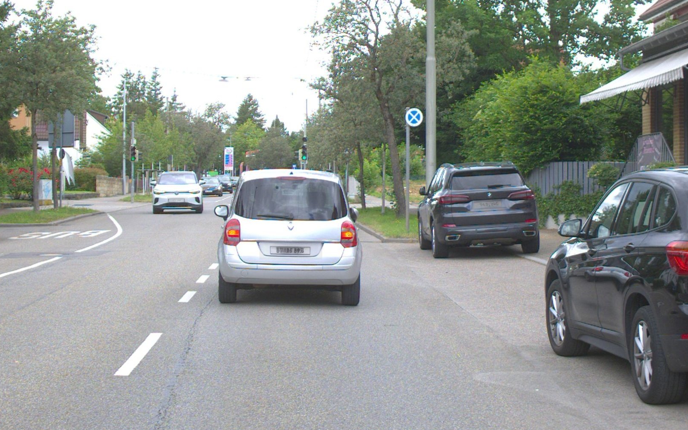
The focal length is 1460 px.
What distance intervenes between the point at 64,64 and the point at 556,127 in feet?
62.9

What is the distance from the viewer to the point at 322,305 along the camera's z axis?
16522 mm

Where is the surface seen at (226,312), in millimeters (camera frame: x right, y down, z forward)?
(-1253, 1040, 15604)

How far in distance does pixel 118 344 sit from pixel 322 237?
3761 millimetres

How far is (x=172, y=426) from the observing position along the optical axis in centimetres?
875

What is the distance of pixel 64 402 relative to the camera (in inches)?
377

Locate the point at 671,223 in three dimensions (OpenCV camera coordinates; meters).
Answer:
(2.23, 0.06, 9.97)

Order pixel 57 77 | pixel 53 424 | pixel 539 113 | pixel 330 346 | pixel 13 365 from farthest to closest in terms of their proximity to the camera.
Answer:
pixel 57 77 → pixel 539 113 → pixel 330 346 → pixel 13 365 → pixel 53 424

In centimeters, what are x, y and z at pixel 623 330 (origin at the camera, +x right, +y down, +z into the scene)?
(230, 95, 1209)

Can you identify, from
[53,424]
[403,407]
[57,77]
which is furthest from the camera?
[57,77]

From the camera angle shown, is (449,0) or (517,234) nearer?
(517,234)

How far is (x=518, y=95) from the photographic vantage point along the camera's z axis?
126 feet

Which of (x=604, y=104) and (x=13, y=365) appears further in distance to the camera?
(x=604, y=104)

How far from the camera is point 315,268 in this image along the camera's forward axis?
1596cm

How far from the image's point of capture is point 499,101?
41.3m

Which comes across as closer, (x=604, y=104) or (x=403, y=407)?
(x=403, y=407)

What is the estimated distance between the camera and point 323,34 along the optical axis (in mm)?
40691

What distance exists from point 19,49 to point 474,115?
1508cm

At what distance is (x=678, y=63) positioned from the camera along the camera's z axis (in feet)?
103

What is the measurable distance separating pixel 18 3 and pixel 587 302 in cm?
5021

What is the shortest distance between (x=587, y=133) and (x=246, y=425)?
92.3ft

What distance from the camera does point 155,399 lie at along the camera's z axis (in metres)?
9.87

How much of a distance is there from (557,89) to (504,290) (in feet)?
58.7
